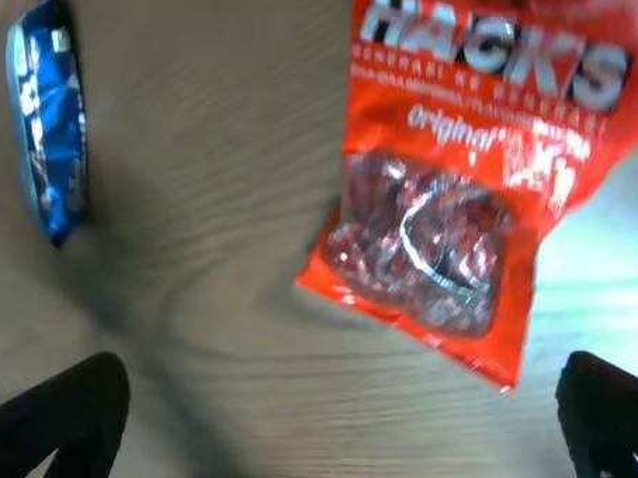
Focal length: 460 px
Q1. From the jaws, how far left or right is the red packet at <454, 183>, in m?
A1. Roughly 0.042 m right for the red packet at <454, 183>.

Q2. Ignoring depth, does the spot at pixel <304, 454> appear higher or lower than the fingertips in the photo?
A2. The spot at pixel <304, 454> is lower in the photo.

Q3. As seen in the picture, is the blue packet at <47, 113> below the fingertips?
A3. No.

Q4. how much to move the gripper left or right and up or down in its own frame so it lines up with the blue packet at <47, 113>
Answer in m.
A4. To line the gripper up with the blue packet at <47, 113> in its own frame, it should move 0.165 m left and 0.022 m up.

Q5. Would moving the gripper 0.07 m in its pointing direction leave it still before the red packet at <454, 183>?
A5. yes

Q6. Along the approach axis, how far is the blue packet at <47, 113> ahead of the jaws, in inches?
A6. The blue packet at <47, 113>: 7.3 in.

